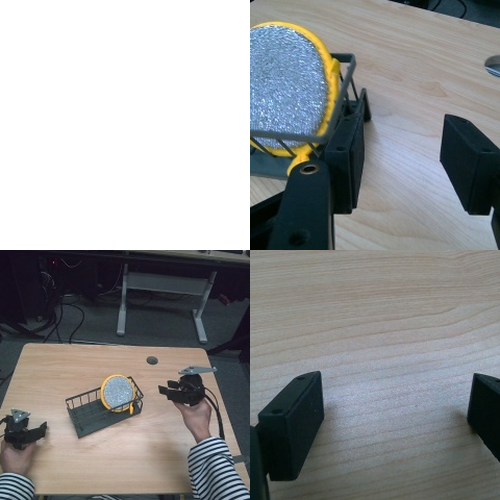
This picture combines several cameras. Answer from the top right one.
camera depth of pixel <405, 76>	324 millimeters
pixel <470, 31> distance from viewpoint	362 millimeters
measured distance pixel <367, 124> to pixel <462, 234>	159 millimeters
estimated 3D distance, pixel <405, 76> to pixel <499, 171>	265 millimeters
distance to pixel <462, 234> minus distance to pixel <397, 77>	-124 millimeters
